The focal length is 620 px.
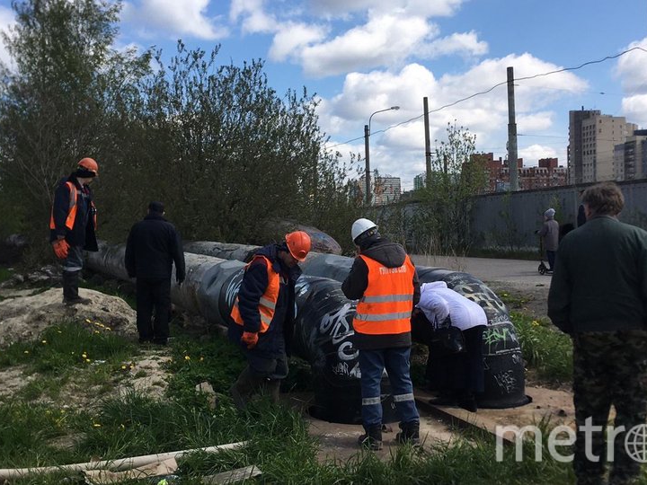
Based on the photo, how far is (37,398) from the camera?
5.71 metres

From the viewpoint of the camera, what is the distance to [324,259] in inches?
330

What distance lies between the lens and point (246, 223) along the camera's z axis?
46.4 feet

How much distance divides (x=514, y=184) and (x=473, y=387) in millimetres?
22233

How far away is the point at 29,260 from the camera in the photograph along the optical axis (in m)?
18.4

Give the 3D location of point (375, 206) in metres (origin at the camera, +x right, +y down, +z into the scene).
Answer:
(1.31, -0.93, 15.79)

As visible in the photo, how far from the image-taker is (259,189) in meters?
14.1

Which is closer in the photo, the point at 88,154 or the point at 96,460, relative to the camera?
the point at 96,460

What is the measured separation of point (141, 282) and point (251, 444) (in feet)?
12.3

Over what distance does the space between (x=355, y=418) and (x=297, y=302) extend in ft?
4.62

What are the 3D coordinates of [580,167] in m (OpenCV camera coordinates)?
(12.75, -3.73, 31.14)

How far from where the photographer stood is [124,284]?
43.6ft

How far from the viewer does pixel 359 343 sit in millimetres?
4724

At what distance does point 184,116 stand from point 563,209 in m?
14.9

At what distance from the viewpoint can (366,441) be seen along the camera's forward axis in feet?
15.3

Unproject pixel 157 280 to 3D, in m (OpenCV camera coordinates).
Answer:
(-2.03, 0.47, 7.49)

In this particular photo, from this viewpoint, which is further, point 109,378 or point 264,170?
point 264,170

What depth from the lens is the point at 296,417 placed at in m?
4.76

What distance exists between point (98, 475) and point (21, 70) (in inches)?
884

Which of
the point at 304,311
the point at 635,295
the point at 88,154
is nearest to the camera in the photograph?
the point at 635,295

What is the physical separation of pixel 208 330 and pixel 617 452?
606 cm

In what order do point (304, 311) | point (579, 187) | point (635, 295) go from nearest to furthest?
point (635, 295) → point (304, 311) → point (579, 187)
